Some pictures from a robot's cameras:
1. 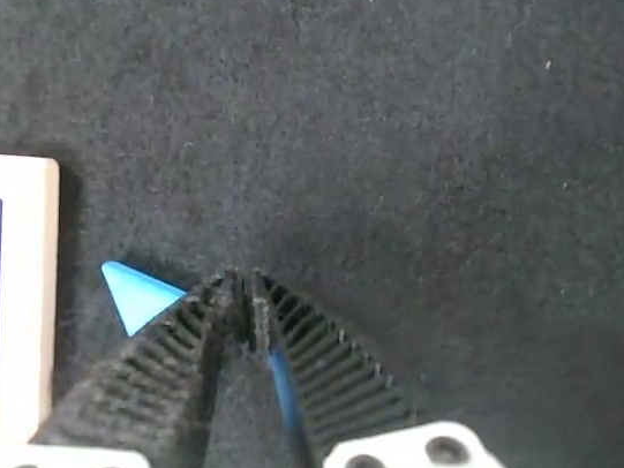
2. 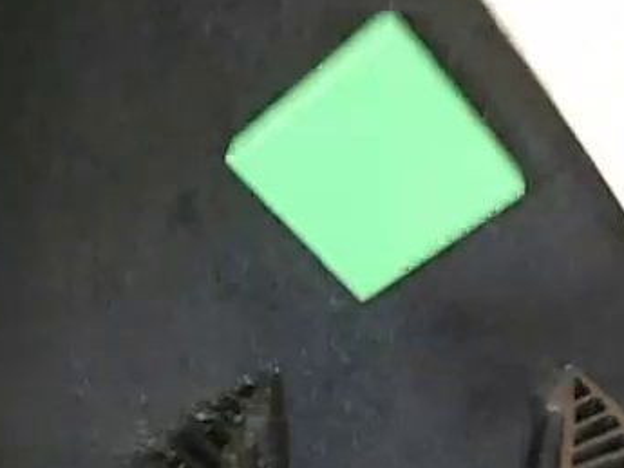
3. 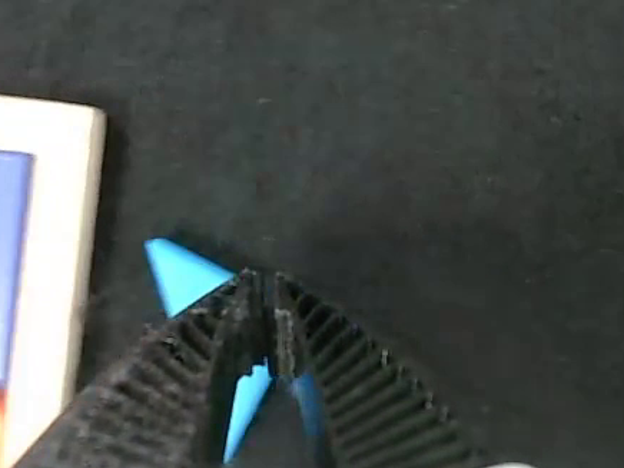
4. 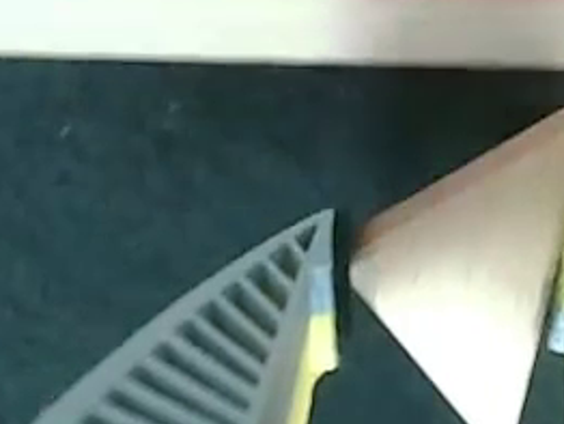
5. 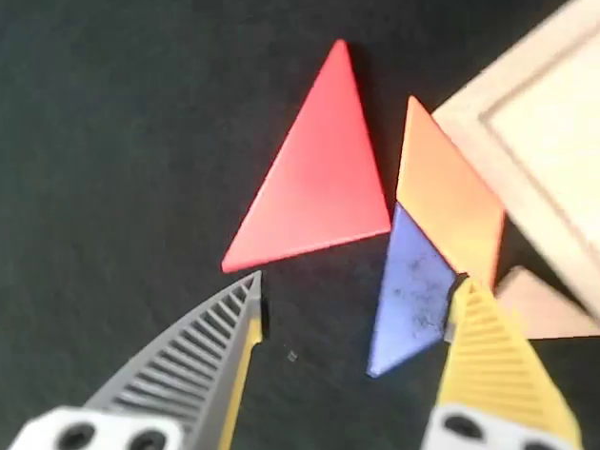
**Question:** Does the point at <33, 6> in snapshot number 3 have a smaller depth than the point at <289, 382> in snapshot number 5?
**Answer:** Yes

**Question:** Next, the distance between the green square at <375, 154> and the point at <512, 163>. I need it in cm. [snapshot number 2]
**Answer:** Roughly 2.5 cm

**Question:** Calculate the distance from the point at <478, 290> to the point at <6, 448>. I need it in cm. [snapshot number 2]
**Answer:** Roughly 11.0 cm

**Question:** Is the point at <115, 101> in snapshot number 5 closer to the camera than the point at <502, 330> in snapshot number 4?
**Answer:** No

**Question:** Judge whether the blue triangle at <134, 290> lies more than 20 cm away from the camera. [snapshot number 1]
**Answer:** No

